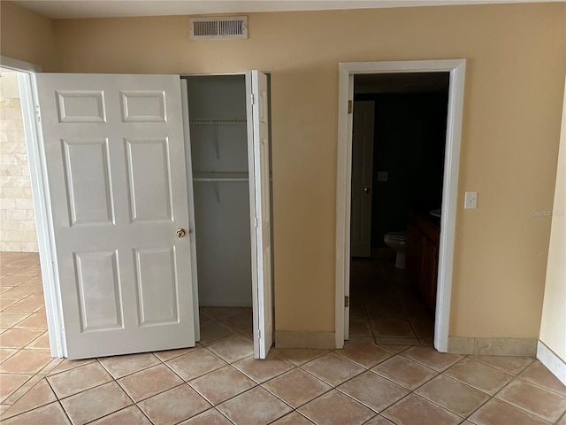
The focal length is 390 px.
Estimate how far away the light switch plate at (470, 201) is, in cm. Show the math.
Endpoints: (470, 191), (470, 209)
Real span ~ 12.3 cm
Span in the image = 209 - 191 = 18 px
Distance = focal length * real span / span in the image = 390 * 12.3 / 18 = 266.5 cm
